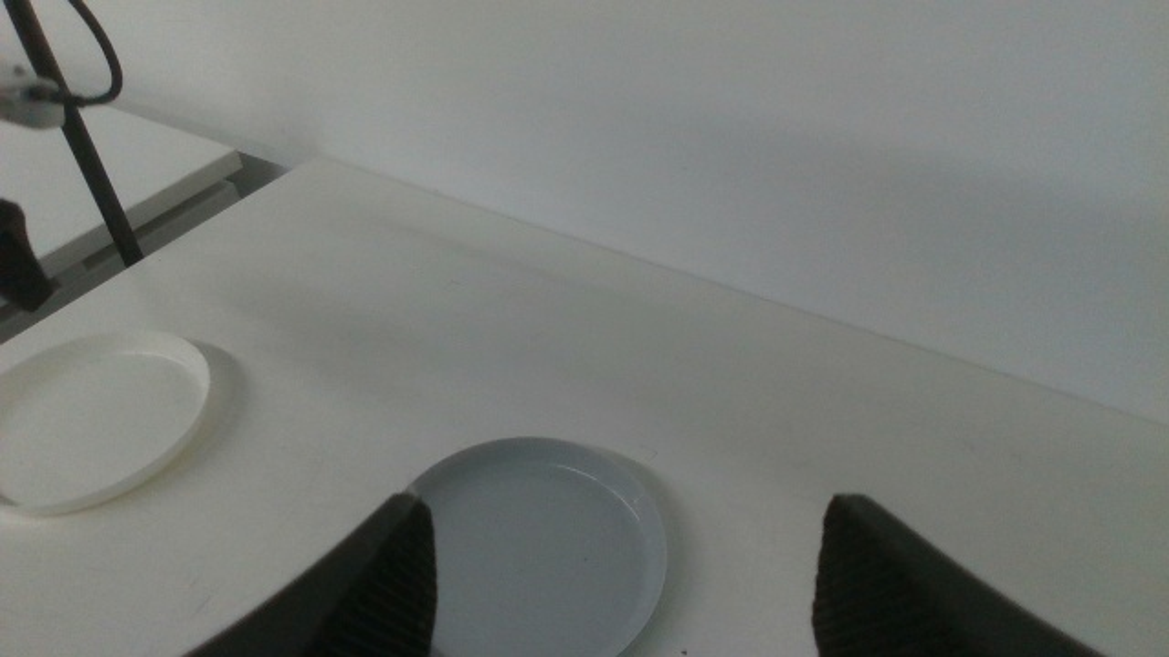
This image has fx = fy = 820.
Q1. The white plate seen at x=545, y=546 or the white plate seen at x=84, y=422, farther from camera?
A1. The white plate seen at x=84, y=422, I'd say.

